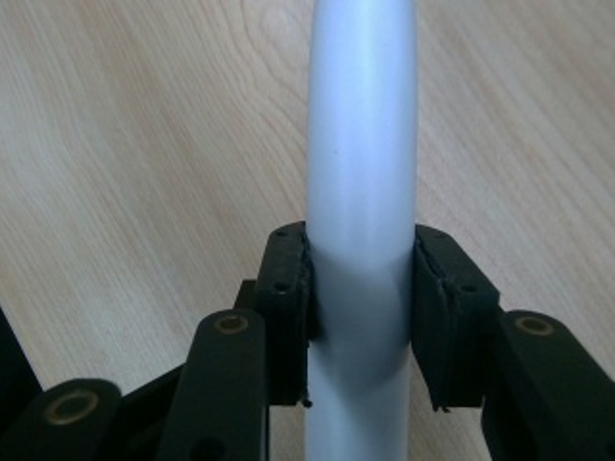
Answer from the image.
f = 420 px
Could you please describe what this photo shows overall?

A black two-fingered gripper has its jaws on either side of a long, smooth, white or pale blue rounded object. Behind it is a light surface with a wood-grain pattern. A small dark area is visible at the lower left edge.

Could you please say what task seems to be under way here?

Gripping a long, pale object

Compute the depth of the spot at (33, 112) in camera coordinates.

I'd say 14.8 cm.

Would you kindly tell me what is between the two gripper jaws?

A long, smooth, whitish rounded object

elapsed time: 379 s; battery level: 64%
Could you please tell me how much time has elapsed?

379 s

